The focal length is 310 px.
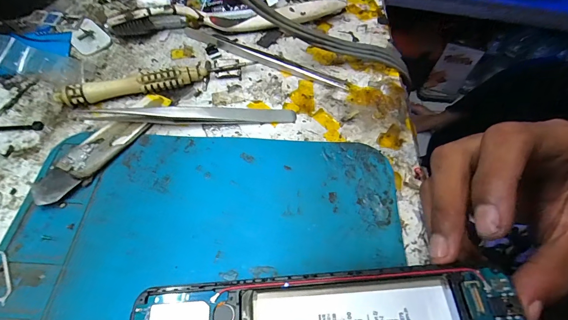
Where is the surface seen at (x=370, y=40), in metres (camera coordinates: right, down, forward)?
(0.069, -0.095, 0.247)

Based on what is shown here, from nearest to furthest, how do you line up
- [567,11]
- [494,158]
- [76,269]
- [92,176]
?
[494,158], [76,269], [92,176], [567,11]

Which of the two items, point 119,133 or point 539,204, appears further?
point 119,133

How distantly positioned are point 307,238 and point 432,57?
130.7 cm

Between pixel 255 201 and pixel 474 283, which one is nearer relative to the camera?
pixel 474 283

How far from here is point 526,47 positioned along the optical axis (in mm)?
1206

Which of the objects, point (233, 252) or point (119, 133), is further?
point (119, 133)

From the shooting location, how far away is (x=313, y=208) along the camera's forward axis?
16.8cm

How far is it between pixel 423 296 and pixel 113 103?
209 mm

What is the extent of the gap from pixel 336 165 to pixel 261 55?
4.01 inches

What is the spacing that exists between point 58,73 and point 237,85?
0.12m

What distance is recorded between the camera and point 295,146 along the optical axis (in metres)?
0.19

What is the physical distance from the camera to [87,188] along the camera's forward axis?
17.0 cm

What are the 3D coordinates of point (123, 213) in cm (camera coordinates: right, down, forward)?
(-8.5, 2.8, 16.4)

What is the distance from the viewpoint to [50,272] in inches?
5.80

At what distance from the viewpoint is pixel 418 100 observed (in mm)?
1366

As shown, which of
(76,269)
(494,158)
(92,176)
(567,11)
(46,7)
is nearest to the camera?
(494,158)

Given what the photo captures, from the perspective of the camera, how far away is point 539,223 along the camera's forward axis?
6.11 inches

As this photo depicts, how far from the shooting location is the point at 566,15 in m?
0.92

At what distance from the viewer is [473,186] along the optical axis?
0.394 feet

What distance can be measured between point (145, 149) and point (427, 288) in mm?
163

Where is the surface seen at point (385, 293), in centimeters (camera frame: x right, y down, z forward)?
(4.1, 5.4, 12.6)

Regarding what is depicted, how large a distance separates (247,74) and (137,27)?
0.294 ft
